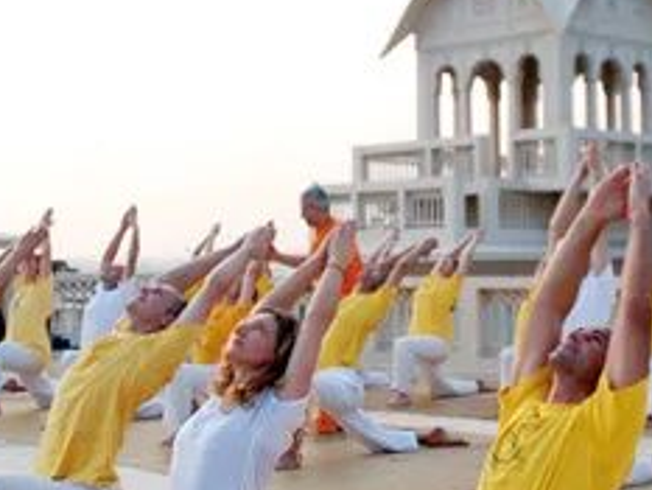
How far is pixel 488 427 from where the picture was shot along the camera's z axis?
11.8 meters

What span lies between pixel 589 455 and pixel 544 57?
23.5 m

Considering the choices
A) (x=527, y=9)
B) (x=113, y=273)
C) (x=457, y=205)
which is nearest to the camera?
(x=113, y=273)

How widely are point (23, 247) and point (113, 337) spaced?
1.13m

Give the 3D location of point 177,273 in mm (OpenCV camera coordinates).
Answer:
(-637, 123, 5460)

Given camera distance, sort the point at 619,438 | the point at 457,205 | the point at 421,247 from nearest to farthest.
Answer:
the point at 619,438 → the point at 421,247 → the point at 457,205

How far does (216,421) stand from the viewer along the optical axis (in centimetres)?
412

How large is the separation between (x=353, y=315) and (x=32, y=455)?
2.96 meters

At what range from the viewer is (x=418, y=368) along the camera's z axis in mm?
14022

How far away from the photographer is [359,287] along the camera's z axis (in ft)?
35.5

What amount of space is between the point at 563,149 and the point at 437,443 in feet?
45.0

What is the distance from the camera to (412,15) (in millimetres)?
28275

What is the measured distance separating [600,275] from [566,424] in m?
5.84

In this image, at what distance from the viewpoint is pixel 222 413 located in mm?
4146

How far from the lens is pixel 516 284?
15822mm

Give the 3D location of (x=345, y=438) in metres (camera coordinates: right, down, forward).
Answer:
(0.18, 1.73, 11.20)

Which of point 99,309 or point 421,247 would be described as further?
point 99,309

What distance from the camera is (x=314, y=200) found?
8.30 meters

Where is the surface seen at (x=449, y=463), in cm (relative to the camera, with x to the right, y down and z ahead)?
(95, 167, 953)

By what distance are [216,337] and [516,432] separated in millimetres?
7466

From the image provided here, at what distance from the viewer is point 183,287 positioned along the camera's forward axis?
546 centimetres

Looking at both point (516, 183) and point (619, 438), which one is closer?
point (619, 438)

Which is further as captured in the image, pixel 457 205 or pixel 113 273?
pixel 457 205
